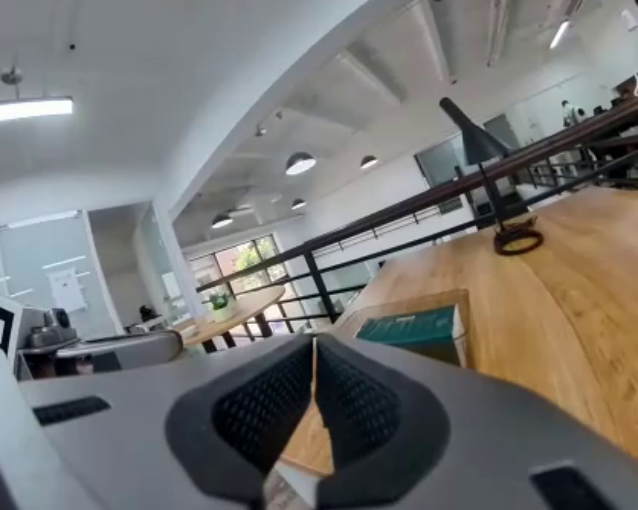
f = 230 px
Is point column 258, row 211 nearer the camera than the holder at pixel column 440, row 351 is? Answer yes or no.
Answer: no
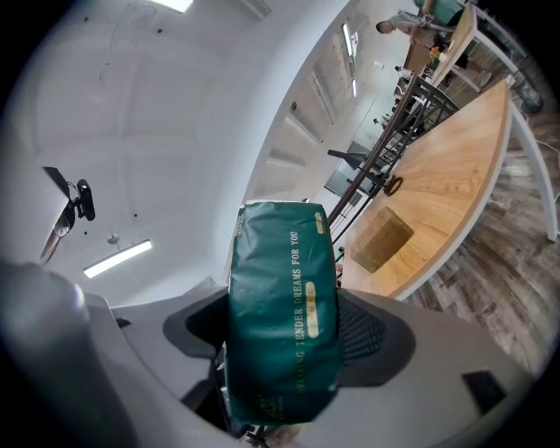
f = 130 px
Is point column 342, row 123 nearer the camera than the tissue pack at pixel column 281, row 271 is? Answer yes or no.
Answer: no
